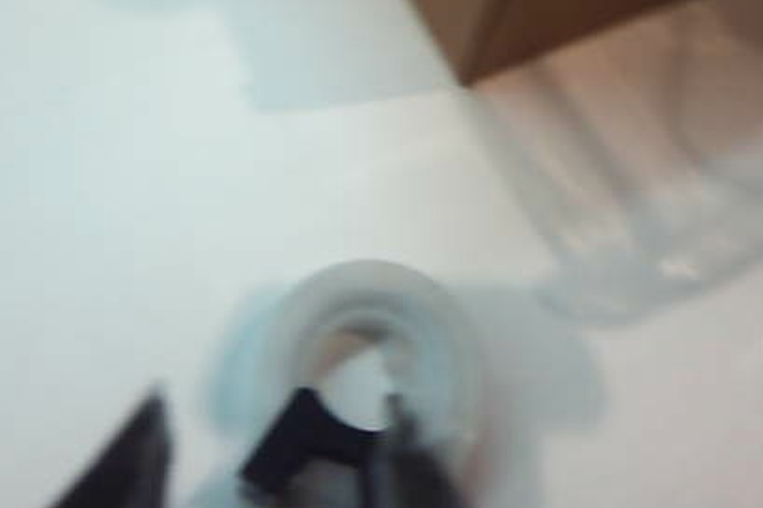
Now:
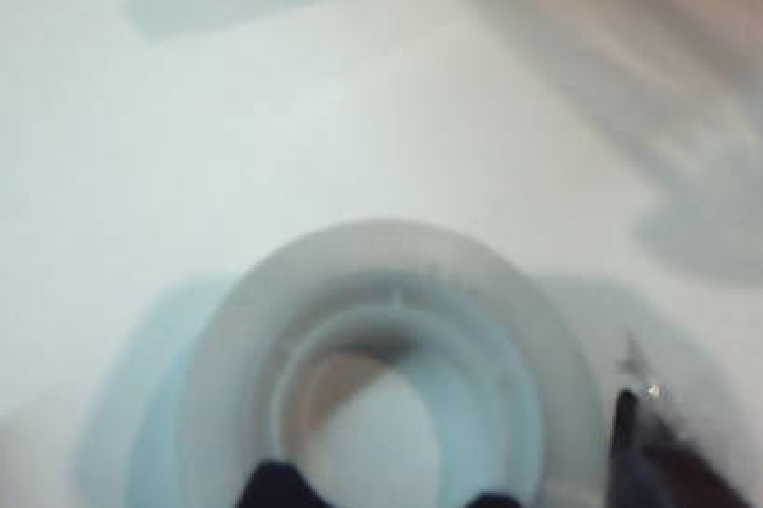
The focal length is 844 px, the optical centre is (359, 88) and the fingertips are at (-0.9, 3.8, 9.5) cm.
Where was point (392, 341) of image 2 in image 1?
[378, 330]
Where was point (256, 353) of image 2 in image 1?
[301, 327]
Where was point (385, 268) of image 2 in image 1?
[379, 290]
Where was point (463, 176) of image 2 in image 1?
[437, 236]
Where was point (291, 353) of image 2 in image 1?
[319, 330]
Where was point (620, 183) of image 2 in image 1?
[533, 254]
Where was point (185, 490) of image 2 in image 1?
[256, 397]
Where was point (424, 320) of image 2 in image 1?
[399, 321]
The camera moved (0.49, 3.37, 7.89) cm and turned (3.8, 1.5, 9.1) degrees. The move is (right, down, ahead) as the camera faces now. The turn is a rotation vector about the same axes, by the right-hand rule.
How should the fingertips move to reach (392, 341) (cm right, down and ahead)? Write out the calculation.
Match in image 1: (378, 330)
Lens distortion: small
With the camera's turn undone = (378, 330) rotated by (-3.8, -1.5, -9.1) degrees = (399, 387)
Parallax in y = 387 − 341 = 46 px
Pixels from centre = 387 − 88 = 299 px
Depth = (focal length × move down − pixels from centre × move ahead) / parallax = (844 × 3.37 − 299 × 7.89) / 46 = (2844.28 − 2359.11) / 46 = 485.17 / 46 = 10.5 cm
Right of the camera = (x − centre x) × depth / focal length = (392 − 359) × 10.5 / 844 = 0.4 cm
Down from the camera = (y − centre y) × depth / focal length = (341 − 88) × 10.5 / 844 = 3.1 cm
Offset = (right, down, depth) − fingertips = (0.4, 3.1, 10.5) − (-0.9, 3.8, 9.5) = (1.3, -0.7, 1.0) cm
Between the fingers? maybe
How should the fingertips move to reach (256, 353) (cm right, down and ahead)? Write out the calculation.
Match in image 1: (301, 327)
Lens distortion: small
With the camera's turn undone = (301, 327) rotated by (-3.8, -1.5, -9.1) degrees = (321, 397)
Parallax in x = 321 − 256 = 65 px
Pixels from centre = 321 − 359 = -38 px
Depth = (focal length × move right − pixels from centre × move ahead) / parallax = (844 × 0.49 − (-38) × 7.89) / 65 = (413.56 − (-299.82)) / 65 = 713.38 / 65 = 11.0 cm
Right of the camera = (x − centre x) × depth / focal length = (256 − 359) × 11.0 / 844 = -1.3 cm
Down from the camera = (y − centre y) × depth / focal length = (353 − 88) × 11.0 / 844 = 3.5 cm
Offset = (right, down, depth) − fingertips = (-1.3, 3.5, 11.0) − (-0.9, 3.8, 9.5) = (-0.4, -0.3, 1.5) cm
Between the fingers? maybe
